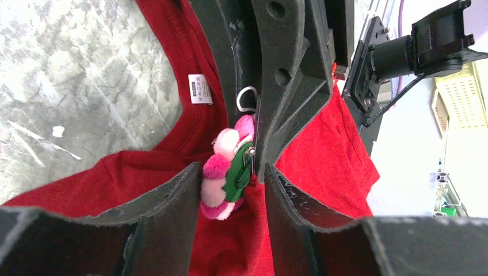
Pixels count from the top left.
direction to move the cloth at pixel (x=332, y=172) to reach the small white label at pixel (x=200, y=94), left or right: left
In terms of distance from the viewer, the small white label is, compared with the cloth at pixel (x=332, y=172), closer.
